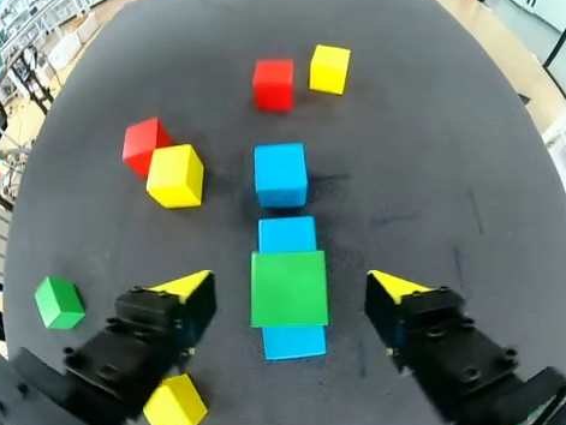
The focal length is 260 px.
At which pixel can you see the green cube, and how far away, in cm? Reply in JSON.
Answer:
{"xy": [290, 292], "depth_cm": 9.5}

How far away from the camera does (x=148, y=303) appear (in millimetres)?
73

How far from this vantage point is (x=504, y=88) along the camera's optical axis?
0.209 meters

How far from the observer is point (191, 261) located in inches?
6.33

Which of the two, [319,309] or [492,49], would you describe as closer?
[319,309]

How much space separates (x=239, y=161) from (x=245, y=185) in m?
0.021

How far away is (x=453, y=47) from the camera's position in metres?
0.234

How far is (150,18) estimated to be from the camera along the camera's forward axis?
0.952ft

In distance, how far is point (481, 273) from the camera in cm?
14.4

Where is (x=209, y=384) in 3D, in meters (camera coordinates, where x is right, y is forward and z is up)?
(-0.048, 0.132, -0.113)

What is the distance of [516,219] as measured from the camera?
0.154 metres

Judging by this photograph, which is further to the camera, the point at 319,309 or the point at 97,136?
the point at 97,136

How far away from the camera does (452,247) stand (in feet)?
0.503

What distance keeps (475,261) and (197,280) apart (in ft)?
0.605

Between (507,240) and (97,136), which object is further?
(97,136)

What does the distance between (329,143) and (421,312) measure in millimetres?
150

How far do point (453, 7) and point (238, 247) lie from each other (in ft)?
11.297

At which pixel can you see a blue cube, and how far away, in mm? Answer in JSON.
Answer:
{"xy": [293, 342], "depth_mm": 115}

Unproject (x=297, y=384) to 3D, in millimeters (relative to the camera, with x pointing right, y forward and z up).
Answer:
(7, 131, -108)
